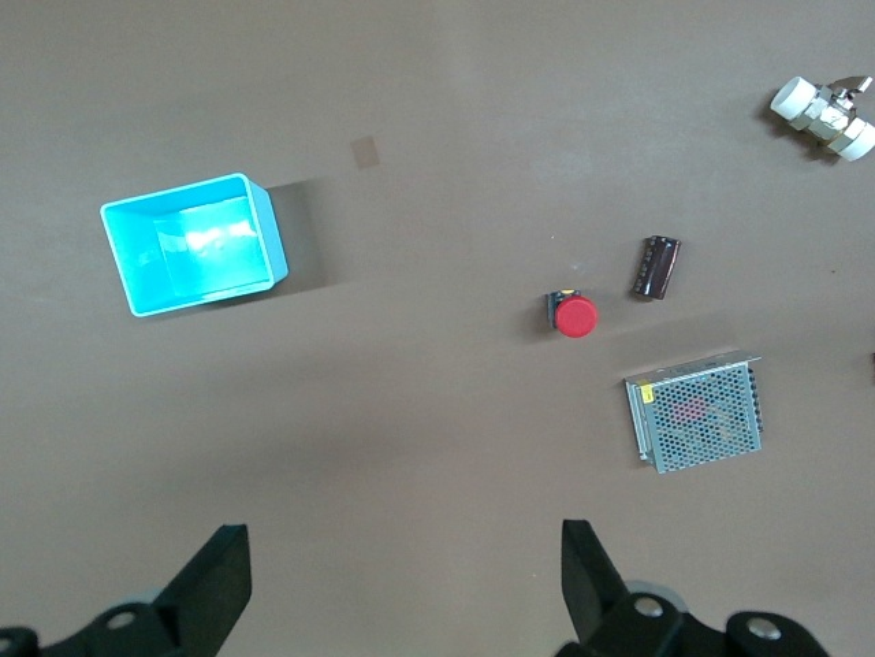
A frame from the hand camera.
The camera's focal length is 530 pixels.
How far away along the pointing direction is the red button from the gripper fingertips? 33.3 centimeters.
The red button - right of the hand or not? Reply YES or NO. YES.
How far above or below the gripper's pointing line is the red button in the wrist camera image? Up by 5.2 centimeters.
